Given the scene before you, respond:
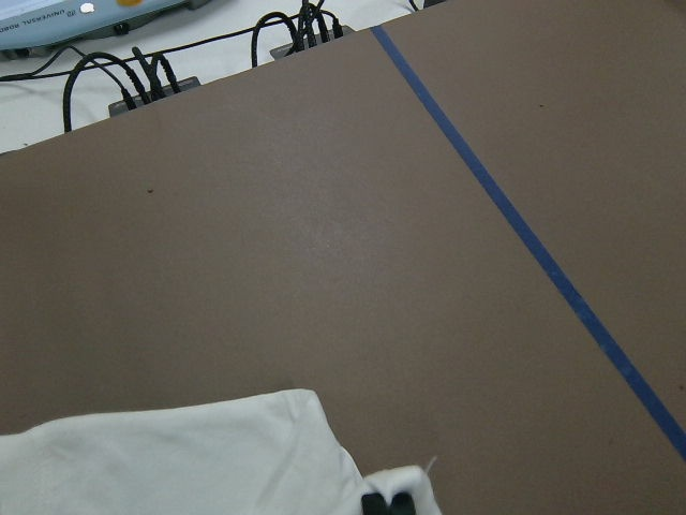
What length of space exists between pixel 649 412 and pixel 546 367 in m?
0.06

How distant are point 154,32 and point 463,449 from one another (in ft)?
1.66

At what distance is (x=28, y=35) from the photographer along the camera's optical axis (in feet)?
1.58

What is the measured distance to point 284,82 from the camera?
38.1cm

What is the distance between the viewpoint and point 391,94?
376 millimetres

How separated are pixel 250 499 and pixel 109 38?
489 millimetres

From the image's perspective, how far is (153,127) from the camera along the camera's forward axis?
0.36 metres

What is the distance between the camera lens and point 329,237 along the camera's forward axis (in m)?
0.32

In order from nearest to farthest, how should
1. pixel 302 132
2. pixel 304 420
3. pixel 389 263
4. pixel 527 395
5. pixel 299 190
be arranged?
pixel 304 420
pixel 527 395
pixel 389 263
pixel 299 190
pixel 302 132

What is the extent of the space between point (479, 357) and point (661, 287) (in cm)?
12.6

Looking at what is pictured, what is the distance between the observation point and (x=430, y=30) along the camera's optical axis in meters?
0.41

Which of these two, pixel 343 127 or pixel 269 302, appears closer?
pixel 269 302

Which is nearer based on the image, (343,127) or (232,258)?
(232,258)

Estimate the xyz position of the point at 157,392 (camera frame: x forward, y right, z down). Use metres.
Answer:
(0.272, -0.103, 0.075)

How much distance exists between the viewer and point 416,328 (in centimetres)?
29.1

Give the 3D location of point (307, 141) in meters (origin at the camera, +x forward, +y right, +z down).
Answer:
(0.355, -0.027, -0.082)

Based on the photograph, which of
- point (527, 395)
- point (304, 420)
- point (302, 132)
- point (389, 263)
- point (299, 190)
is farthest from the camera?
point (302, 132)

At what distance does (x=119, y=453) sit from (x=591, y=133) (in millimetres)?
366

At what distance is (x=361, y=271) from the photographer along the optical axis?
307 mm

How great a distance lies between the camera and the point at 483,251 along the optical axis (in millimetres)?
315

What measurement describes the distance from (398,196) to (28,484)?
0.866ft

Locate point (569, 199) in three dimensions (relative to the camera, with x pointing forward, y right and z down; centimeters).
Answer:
(33.3, 15.2, -3.8)

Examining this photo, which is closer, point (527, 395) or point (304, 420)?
point (304, 420)
